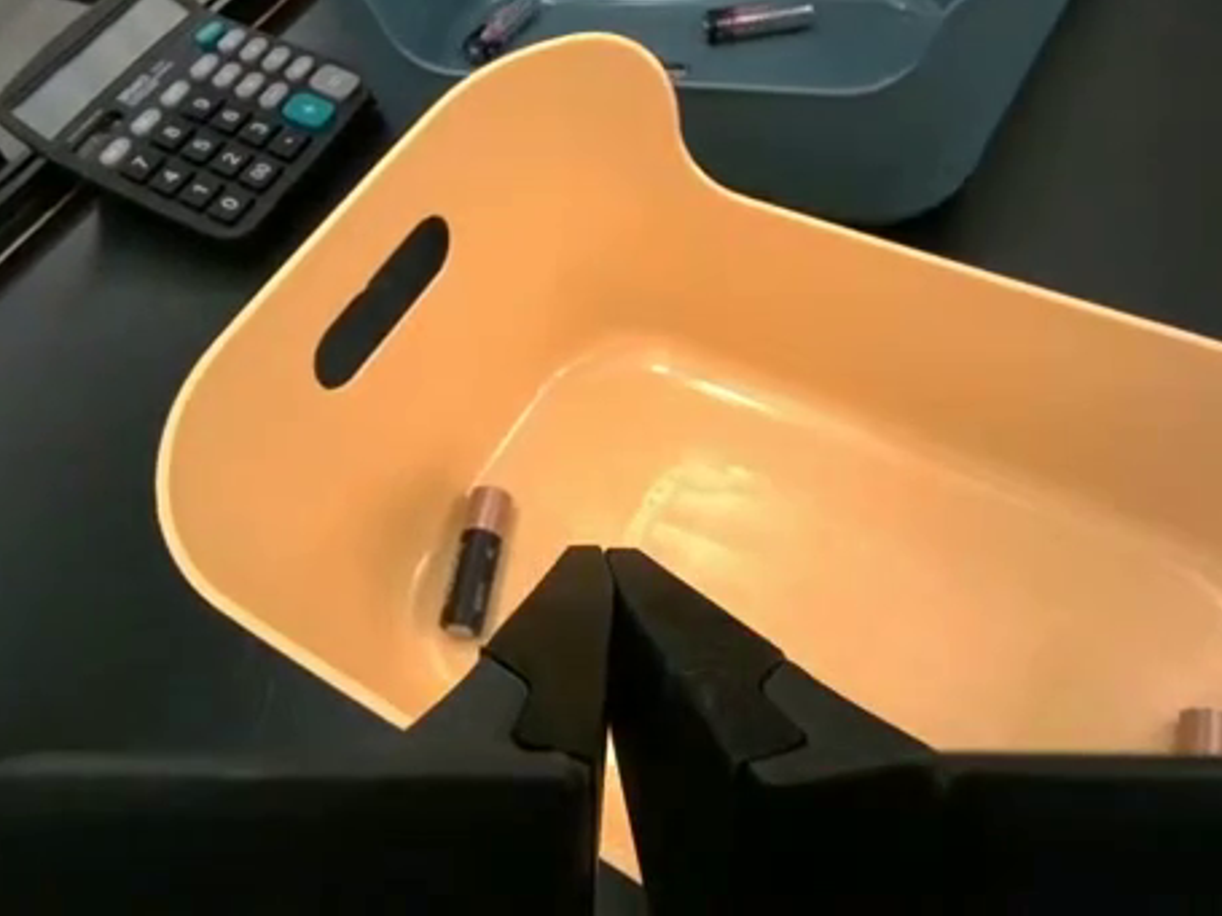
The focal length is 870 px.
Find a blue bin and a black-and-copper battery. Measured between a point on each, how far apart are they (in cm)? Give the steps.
Blue bin: at (844, 111), depth ~ 30.0 cm
Black-and-copper battery: at (487, 503), depth ~ 29.8 cm
Offset in the image plane ~ 18.4 cm
Depth offset = 30.0 - 29.8 = 0.2 cm
Distance = sqrt(offset in the image plane**2 + depth offset**2) = sqrt(18.4**2 + 0.2**2) = 18.4 cm
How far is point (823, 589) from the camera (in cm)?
27.6
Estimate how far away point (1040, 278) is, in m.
0.33
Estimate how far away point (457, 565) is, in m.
0.29
